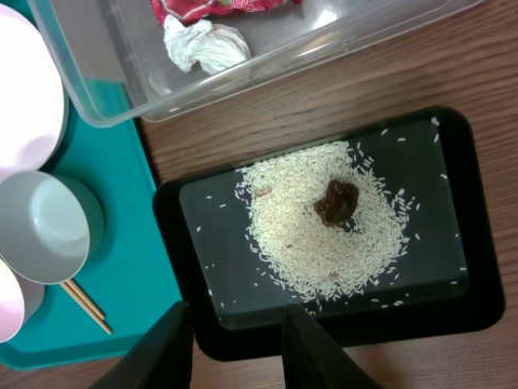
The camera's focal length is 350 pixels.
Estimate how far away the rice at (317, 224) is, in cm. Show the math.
True span ≈ 13.0 cm
Edge pixels: (257, 242), (392, 203)
Span in the image = √((392 - 257)² + (242 - 203)²) = 141 px
Distance from the camera = focal length × true span / span in the image = 350 × 13.0 / 141 = 32.3 cm
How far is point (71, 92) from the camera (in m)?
0.25
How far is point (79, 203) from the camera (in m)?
0.35
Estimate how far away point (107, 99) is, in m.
0.28
